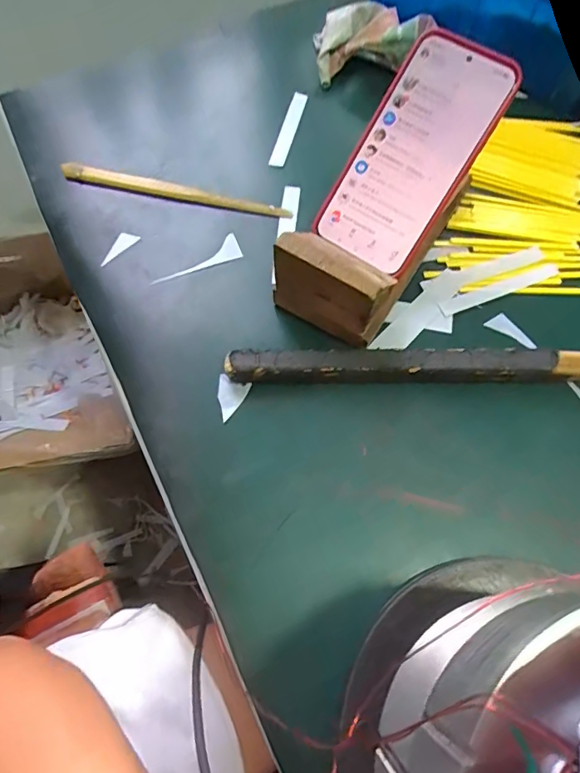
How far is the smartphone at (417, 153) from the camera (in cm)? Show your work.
Opposite edges: (483, 46), (355, 258)
True size across the view ≈ 18.4 cm
Apparent size = √((483 - 355)² + (258 - 46)²) = 248 px
Focal length ≈ 470 px
Depth = focal length · true size / apparent size = 470 · 18.4 / 248 = 34.9 cm
